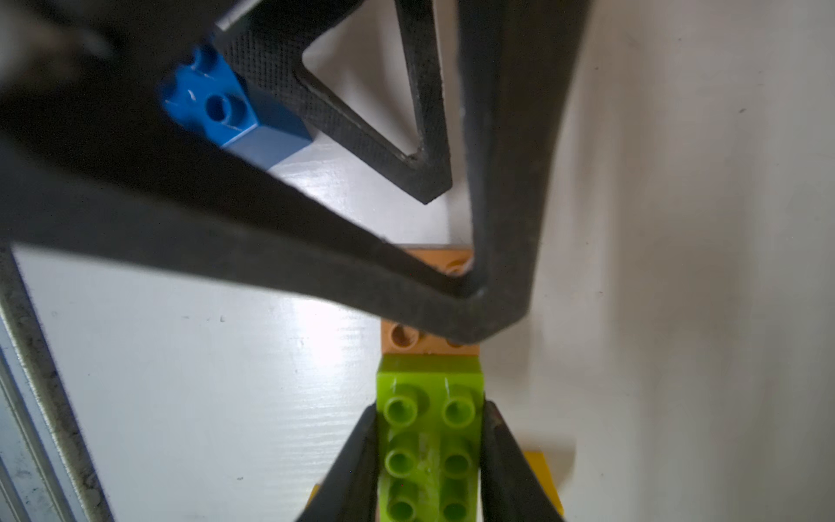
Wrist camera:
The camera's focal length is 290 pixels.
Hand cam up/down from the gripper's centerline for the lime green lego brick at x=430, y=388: up
